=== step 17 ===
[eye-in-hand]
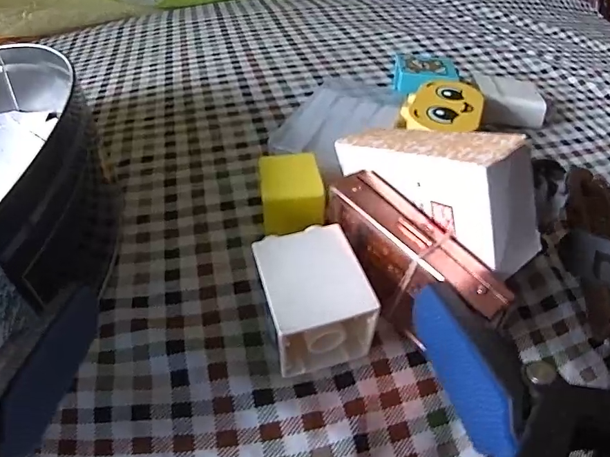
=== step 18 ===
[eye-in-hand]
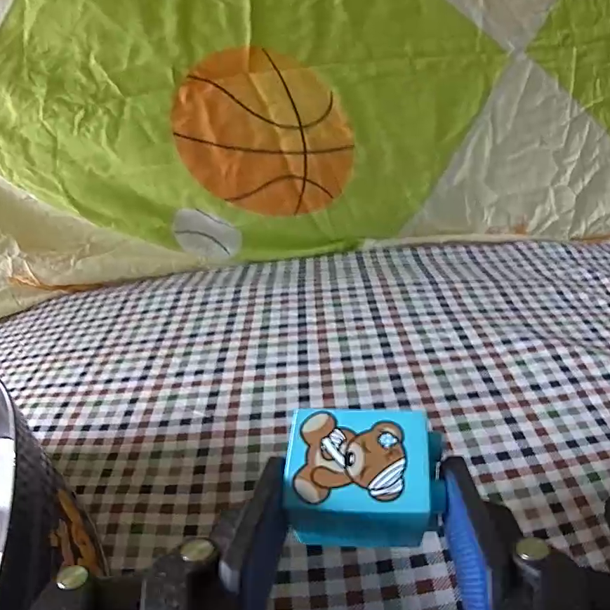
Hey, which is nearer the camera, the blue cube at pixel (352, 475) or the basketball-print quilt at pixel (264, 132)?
the blue cube
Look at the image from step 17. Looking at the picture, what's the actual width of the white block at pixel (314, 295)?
1.2 inches
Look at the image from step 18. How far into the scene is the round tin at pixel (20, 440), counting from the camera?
4.6 inches
